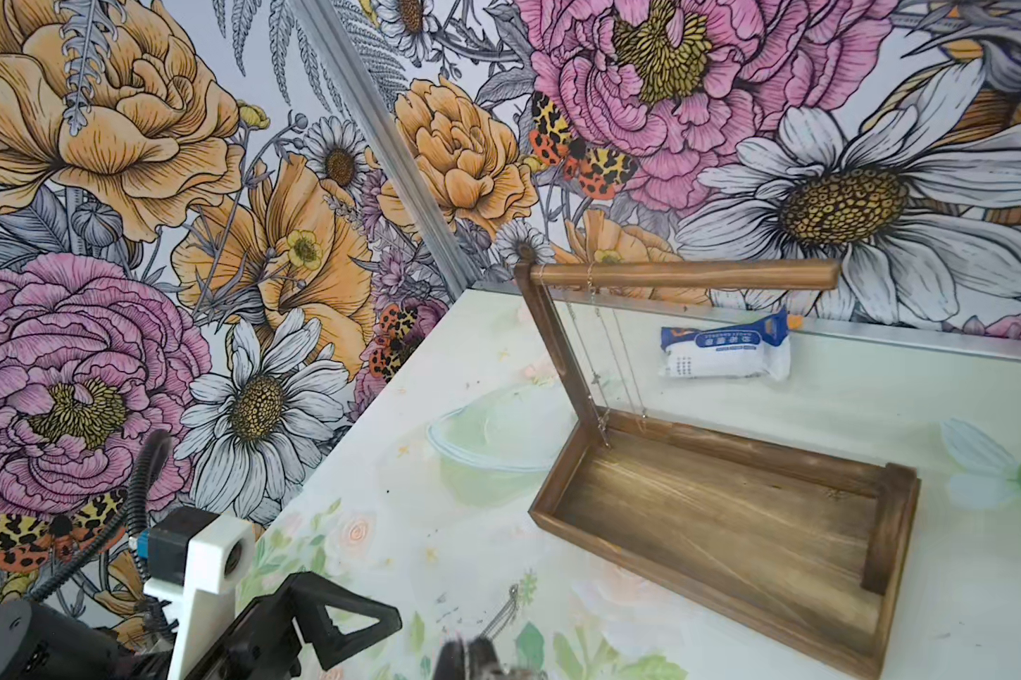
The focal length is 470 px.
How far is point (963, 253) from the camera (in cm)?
43.1
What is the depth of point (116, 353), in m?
0.637
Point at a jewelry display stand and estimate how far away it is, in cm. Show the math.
Location: (770, 530)
Edge pixels: (547, 474), (914, 471)
Apparent size = sqrt((914 - 547)^2 + (474 - 471)^2) = 367 px
Real size ≈ 32.0 cm
Depth = focal length * real size / apparent size = 470 * 32.0 / 367 = 41.0 cm
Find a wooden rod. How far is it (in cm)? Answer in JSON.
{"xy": [615, 277], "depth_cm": 37.1}
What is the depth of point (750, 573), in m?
0.421
